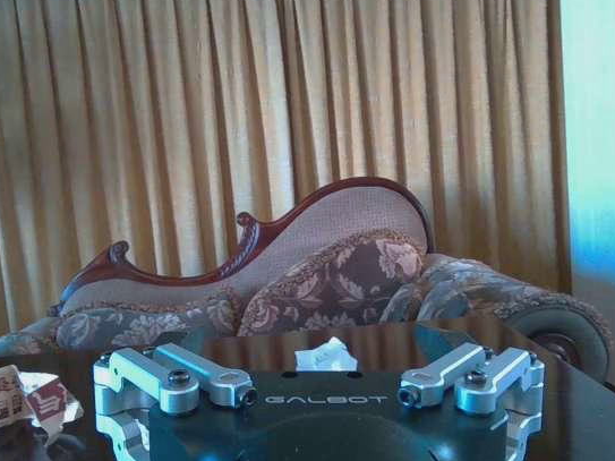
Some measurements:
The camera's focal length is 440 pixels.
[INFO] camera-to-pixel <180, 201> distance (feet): 8
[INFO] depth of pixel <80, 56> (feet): 8
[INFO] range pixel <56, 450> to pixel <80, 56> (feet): 8
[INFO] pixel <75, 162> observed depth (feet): 8
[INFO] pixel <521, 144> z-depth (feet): 8
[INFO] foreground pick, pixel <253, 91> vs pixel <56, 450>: pixel <56, 450>
